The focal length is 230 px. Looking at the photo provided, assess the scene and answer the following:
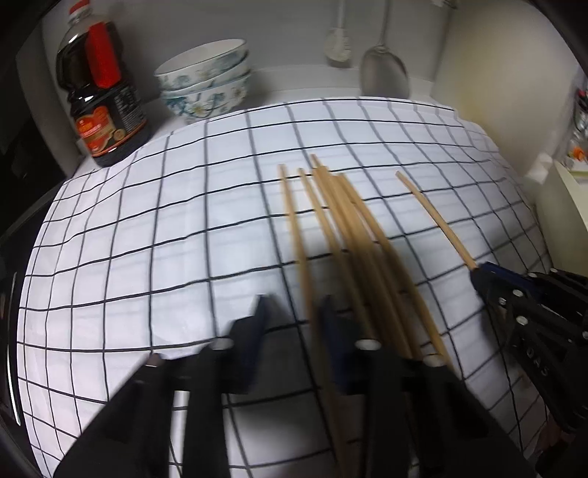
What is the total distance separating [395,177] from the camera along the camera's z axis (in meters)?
0.190

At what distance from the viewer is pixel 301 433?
0.089 metres

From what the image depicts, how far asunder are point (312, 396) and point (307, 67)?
16.44 inches

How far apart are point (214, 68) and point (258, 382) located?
0.272 metres

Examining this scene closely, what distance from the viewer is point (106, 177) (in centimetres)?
19.6

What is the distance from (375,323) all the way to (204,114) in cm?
26.8

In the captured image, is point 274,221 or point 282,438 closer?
point 282,438

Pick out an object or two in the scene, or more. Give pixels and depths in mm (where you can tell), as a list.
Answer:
- white checked cloth (147, 239): 154 mm
- dark sauce bottle (101, 96)

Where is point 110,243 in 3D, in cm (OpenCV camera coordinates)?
(-16.3, -0.2, 15.1)

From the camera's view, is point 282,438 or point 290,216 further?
point 290,216

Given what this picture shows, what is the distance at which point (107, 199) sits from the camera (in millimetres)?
175

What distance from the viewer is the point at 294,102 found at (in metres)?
0.230

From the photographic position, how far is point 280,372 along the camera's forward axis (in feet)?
0.358

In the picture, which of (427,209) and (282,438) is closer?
(282,438)

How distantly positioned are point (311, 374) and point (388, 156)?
0.689 ft

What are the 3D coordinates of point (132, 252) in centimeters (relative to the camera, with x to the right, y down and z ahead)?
(-13.0, 0.6, 14.7)

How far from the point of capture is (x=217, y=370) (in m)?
0.065

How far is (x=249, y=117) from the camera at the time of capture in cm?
21.8
